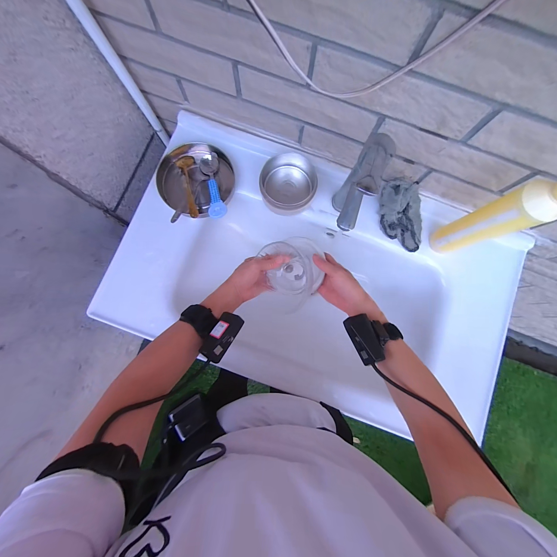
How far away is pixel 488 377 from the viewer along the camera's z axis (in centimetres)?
48.9

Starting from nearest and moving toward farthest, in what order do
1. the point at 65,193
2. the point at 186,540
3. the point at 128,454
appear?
1. the point at 186,540
2. the point at 128,454
3. the point at 65,193

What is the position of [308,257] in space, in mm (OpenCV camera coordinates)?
(56, -39, 453)

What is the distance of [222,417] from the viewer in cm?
39.8

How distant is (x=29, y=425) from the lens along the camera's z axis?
600 millimetres

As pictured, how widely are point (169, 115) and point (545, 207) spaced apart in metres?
0.748

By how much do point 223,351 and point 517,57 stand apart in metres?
0.488

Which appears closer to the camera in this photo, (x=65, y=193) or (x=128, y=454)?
(x=128, y=454)

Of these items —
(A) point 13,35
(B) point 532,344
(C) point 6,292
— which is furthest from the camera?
(B) point 532,344

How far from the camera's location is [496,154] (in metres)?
0.375

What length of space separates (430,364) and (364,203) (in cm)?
36.7

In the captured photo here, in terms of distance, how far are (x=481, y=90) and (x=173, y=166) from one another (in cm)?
52.8

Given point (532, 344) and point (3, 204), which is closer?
point (3, 204)

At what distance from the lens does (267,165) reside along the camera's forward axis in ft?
1.584

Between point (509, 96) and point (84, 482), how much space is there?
583 millimetres

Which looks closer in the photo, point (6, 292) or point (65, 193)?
point (6, 292)

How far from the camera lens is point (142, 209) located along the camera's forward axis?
50.1 centimetres

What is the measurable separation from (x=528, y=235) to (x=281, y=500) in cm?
67.4

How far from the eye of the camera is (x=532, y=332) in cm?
114.5

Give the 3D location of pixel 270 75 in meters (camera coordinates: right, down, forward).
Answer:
(-0.014, -0.332, 0.399)

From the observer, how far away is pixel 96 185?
0.551 meters

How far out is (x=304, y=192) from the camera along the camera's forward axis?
526 millimetres

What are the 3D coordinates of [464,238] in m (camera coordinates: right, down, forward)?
(0.340, -0.073, 0.446)
